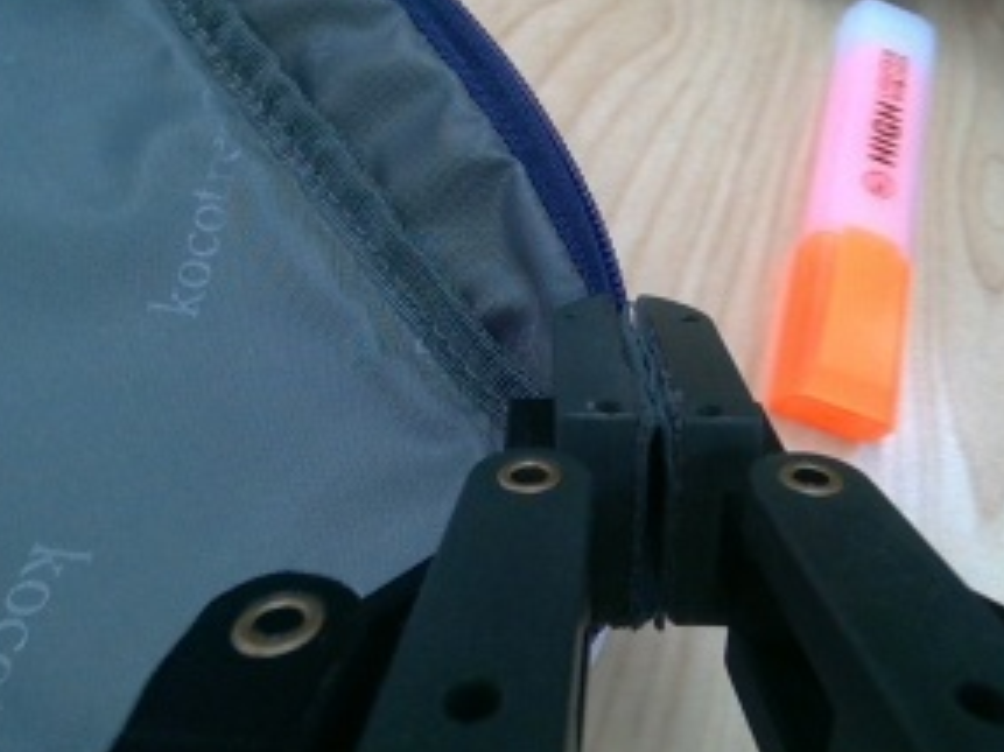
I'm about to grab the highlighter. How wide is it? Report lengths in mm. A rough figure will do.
Around 23 mm

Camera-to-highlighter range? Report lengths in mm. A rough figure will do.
Around 153 mm

